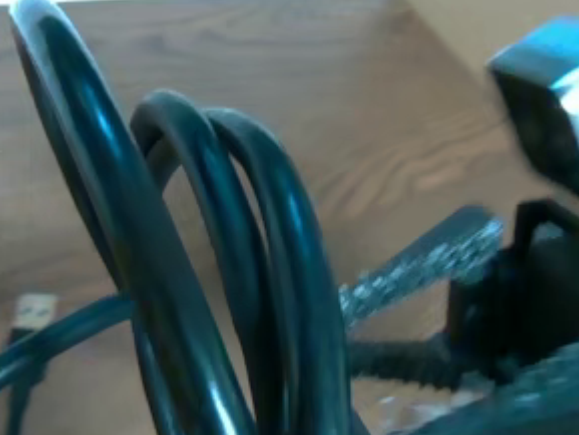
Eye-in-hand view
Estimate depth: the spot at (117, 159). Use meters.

0.075m

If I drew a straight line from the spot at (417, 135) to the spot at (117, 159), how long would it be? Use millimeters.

749mm

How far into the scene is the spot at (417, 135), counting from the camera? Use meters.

0.796m

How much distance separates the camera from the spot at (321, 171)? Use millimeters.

685mm

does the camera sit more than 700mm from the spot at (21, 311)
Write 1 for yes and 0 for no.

0

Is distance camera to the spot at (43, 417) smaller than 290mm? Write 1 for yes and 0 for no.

0

